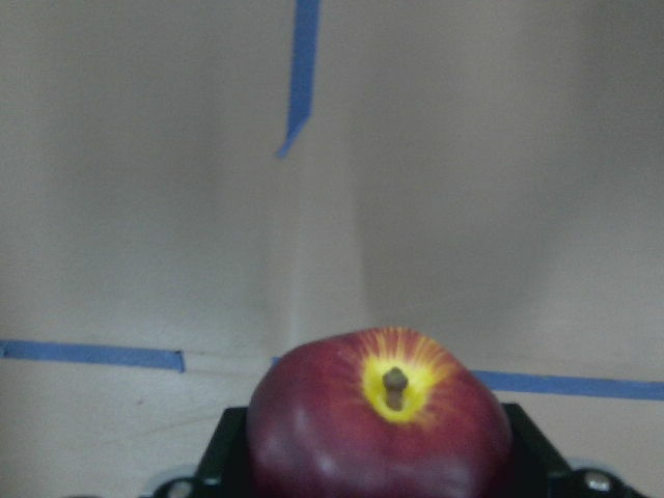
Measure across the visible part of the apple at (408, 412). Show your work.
Actual span ≈ 7.0 cm
Edges: (247, 412), (503, 412)
Span in the image = 503 − 247 = 256 px
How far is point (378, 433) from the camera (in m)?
0.115
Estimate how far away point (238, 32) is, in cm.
19.5
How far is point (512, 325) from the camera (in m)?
0.223
